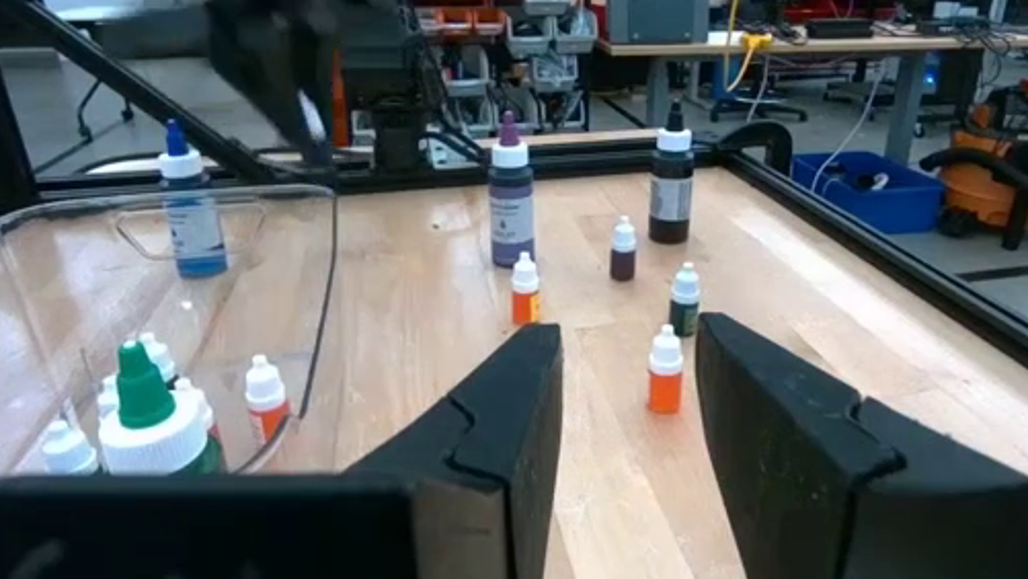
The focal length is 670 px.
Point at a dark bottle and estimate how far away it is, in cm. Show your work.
Location: (674, 159)
Edge pixels: (668, 243), (677, 102)
Size in pixels = sqrt((677 - 668)**2 + (243 - 102)**2) = 141 px
True size ~ 12.0 cm
Depth = focal length * true size / size in pixels = 670 * 12.0 / 141 = 57.0 cm
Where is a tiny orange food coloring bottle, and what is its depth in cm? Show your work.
Location: (665, 358)
Edge pixels: (665, 325), (665, 413)
Size in pixels = 413 - 325 = 88 px
True size ~ 4.7 cm
Depth = focal length * true size / size in pixels = 670 * 4.7 / 88 = 35.8 cm
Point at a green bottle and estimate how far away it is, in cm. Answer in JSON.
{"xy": [154, 430], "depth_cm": 19.8}
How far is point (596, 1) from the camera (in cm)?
210.6
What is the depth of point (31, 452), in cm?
33.3
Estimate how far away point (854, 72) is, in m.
3.90
